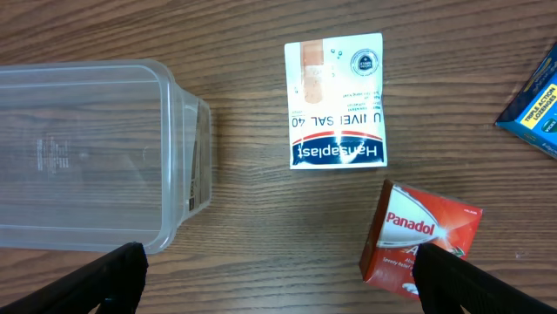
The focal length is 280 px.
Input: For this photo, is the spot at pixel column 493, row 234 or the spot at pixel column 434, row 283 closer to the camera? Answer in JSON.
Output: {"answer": "spot at pixel column 434, row 283"}
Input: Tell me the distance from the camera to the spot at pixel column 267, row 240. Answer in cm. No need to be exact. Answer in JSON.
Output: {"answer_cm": 28}
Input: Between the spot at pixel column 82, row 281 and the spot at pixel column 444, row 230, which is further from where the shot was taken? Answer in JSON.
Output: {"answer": "spot at pixel column 444, row 230"}
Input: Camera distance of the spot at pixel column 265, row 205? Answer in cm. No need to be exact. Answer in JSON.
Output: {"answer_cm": 28}
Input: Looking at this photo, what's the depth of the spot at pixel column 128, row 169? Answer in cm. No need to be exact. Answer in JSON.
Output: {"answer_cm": 30}
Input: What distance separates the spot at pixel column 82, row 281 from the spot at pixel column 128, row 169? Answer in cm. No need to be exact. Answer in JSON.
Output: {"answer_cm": 26}
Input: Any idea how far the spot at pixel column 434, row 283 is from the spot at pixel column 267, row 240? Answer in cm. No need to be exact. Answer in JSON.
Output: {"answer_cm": 21}
